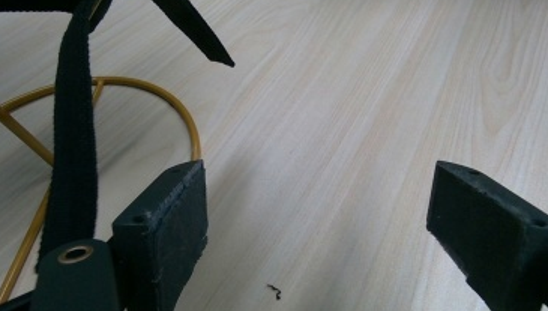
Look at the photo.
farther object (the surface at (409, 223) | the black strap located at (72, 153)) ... The surface at (409, 223)
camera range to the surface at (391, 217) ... 165 millimeters
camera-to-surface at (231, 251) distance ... 160 millimeters
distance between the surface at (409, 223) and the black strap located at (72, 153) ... 147 millimeters
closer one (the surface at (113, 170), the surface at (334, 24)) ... The surface at (113, 170)
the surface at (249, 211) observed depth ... 173 millimeters
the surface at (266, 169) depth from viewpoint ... 188 millimeters
